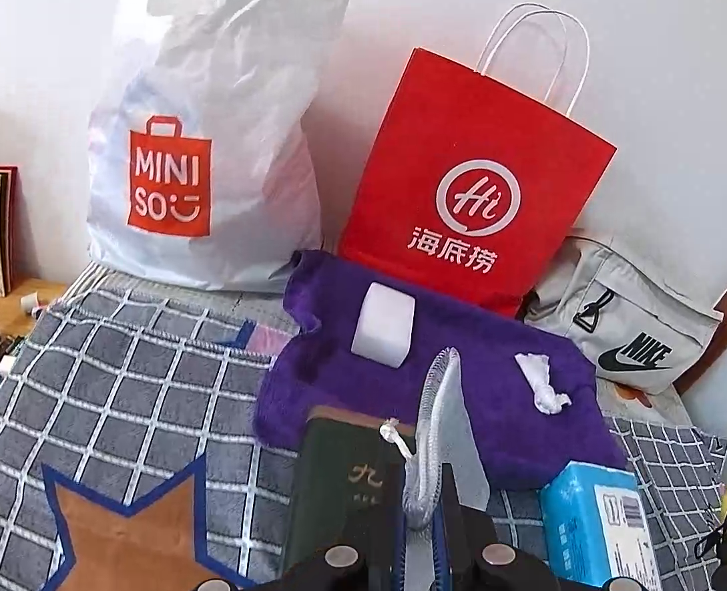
How far off is the purple towel located at (500, 419) from whoever took this picture? Use inches. -> In this image, the depth of the purple towel located at (500, 419) is roughly 14.8 inches.
Could you estimate how far the crumpled white tissue located at (543, 381) is from the camera? Use inches. -> Along the camera's viewing axis, the crumpled white tissue located at (543, 381) is 16.7 inches out.
Which is at less depth: point (175, 412) or the dark green tin located at (349, 495)? -> Of point (175, 412) and the dark green tin located at (349, 495), the lower depth value goes to the dark green tin located at (349, 495).
Work out how far the white sponge block located at (384, 324) is from the camera's viewpoint. Use inches. -> The distance from the camera to the white sponge block located at (384, 324) is 15.2 inches.
Distance from camera to the checked bedspread located at (109, 374) minus distance to the blue tissue pack located at (599, 521): what is it? Use inches. -> Along the optical axis, the checked bedspread located at (109, 374) is offset behind the blue tissue pack located at (599, 521) by 1.9 inches.
Guess how far the Miniso bag located at (208, 128) is from the lens. Use inches. -> The distance between the lens and the Miniso bag located at (208, 128) is 10.7 inches.
